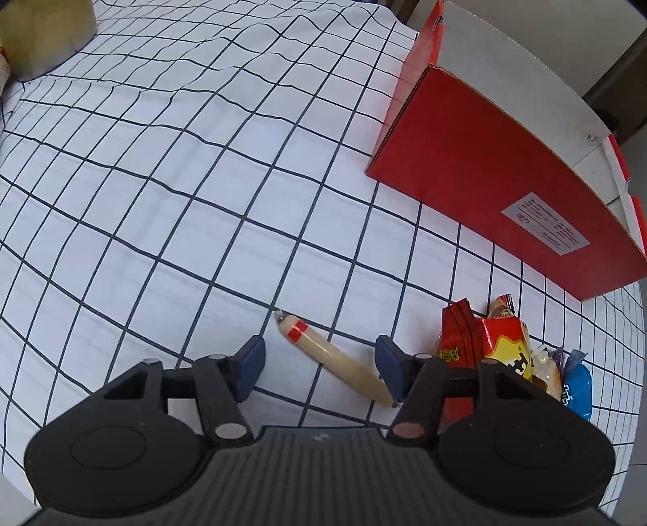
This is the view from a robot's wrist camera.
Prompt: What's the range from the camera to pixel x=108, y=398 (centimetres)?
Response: 6.7

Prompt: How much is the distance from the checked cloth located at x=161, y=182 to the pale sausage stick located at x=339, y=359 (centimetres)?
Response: 16.7

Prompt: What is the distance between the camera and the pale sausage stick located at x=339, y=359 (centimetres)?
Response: 16.9

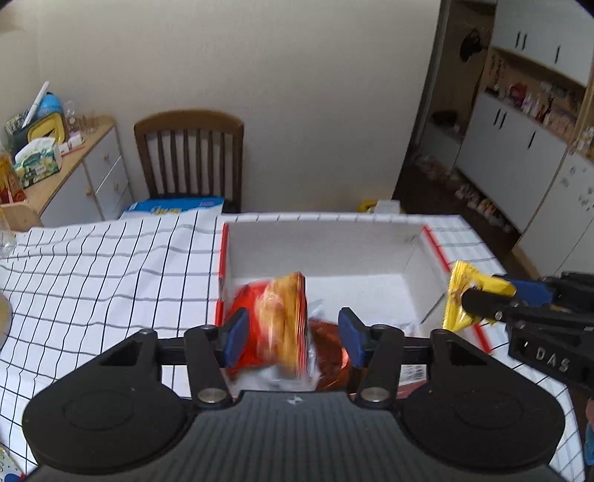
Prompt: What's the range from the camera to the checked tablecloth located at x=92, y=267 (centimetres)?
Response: 38.8

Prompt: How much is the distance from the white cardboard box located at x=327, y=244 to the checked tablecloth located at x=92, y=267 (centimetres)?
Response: 39.4

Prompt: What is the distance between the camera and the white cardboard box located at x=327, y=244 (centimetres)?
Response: 38.1

